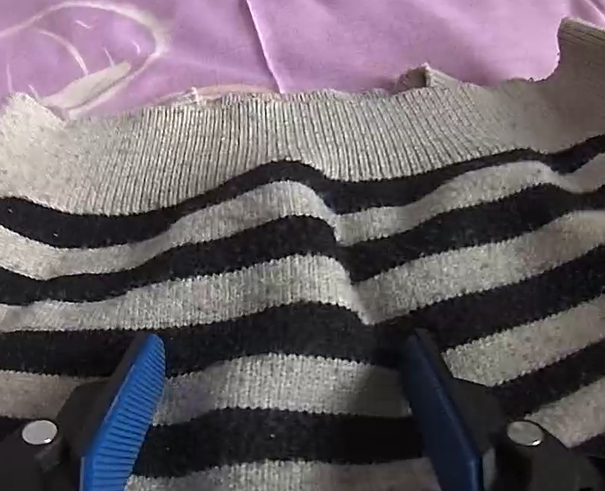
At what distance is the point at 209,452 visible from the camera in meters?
0.10

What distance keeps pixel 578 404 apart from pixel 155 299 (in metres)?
0.12

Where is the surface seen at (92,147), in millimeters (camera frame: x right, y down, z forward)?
(-89, -41, 185)

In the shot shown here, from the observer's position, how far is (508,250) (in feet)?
0.46

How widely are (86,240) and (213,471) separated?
0.331 feet

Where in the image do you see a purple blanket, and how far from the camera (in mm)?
(367, 17), 261 mm

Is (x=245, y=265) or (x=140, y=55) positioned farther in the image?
(x=140, y=55)

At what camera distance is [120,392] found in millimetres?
93

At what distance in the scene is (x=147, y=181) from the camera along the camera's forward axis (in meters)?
0.17

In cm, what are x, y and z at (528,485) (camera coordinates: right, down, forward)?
(3.7, 3.9, 6.4)

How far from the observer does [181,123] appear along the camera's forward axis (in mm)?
191

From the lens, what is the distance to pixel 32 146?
181 mm

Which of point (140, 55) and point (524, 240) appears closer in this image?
point (524, 240)

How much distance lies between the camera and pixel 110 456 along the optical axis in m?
0.08

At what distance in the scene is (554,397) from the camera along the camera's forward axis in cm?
11.3

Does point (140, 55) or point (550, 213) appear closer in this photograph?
point (550, 213)

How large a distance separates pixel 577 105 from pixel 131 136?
0.627 feet

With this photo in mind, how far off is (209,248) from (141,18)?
0.20 meters
